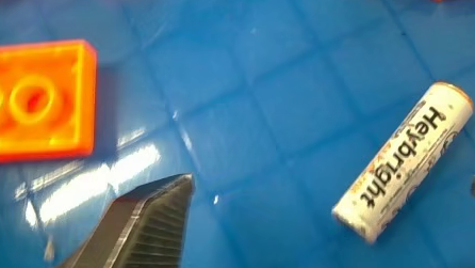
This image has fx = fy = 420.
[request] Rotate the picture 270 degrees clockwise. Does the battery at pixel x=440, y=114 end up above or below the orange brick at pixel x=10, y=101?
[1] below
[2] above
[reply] [2]
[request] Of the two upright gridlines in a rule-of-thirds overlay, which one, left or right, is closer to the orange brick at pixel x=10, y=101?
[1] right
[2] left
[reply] [2]
